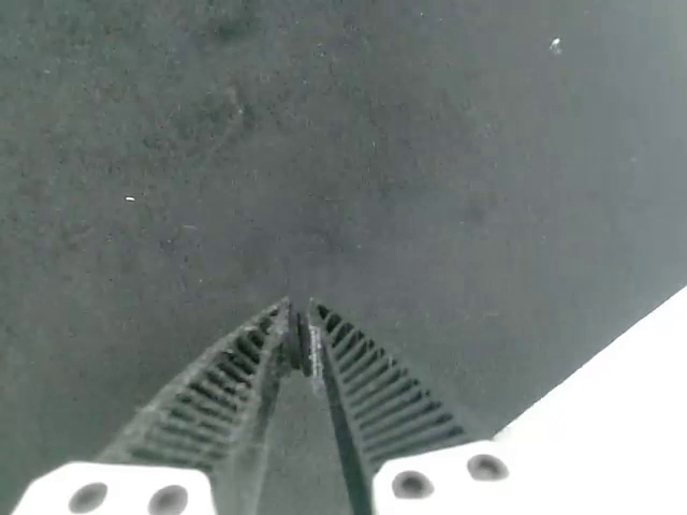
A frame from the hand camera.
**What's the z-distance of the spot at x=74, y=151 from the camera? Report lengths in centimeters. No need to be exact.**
18

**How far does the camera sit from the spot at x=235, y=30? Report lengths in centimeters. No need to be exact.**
20

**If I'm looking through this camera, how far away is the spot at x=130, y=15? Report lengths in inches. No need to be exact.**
7

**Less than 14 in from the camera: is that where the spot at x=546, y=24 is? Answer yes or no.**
Yes

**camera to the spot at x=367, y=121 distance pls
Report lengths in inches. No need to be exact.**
9

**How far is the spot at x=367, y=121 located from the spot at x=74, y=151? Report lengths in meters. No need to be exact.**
0.12

